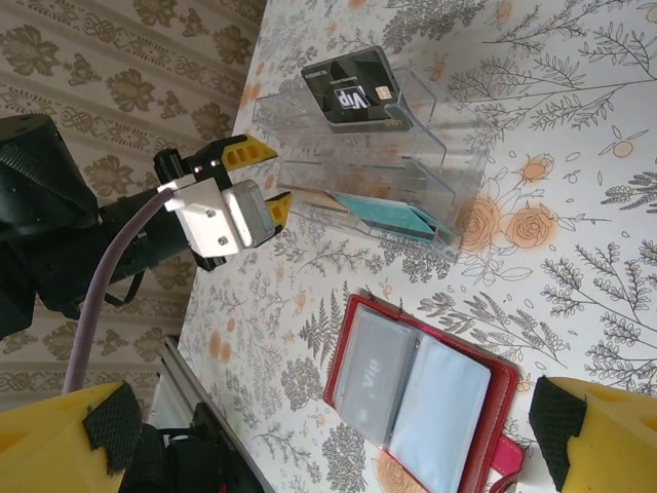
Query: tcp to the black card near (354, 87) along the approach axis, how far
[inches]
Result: That'd be 8.4 inches.
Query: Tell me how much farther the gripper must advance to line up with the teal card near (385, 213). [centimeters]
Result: About 21.4 centimeters.
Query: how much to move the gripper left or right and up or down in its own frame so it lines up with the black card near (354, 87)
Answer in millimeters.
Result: It's 16 millimeters to the right and 55 millimeters up.
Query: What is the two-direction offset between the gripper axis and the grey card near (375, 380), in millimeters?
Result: The in-plane displacement from the gripper axis to the grey card near (375, 380) amounts to 35 millimeters to the right and 159 millimeters down.
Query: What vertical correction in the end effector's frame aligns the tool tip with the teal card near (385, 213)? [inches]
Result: The up/down offset of the teal card near (385, 213) from the tool axis, in the gripper's own frame, is 1.3 inches down.
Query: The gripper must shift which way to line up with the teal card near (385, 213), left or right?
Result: I'd say right.
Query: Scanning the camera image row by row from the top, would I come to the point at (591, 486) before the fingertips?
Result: No.
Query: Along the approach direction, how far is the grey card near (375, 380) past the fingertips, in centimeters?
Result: About 17.3 centimeters, forward only.
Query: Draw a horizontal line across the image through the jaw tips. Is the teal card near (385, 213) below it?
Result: No.
